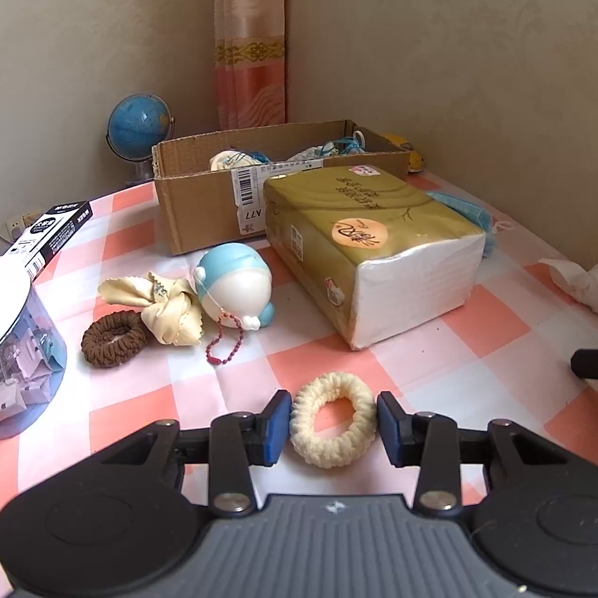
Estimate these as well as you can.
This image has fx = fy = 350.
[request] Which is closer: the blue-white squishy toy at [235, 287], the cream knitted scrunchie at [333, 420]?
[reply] the cream knitted scrunchie
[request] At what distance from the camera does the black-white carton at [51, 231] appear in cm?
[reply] 27.8 cm
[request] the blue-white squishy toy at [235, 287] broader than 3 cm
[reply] yep
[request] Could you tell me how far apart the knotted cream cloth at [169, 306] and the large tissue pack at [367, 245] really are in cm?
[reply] 11.5 cm
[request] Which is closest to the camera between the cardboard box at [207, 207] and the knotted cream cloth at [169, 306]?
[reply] the knotted cream cloth
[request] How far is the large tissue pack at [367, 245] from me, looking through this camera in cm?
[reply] 17.1 cm
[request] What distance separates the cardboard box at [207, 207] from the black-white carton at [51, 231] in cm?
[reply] 20.9 cm
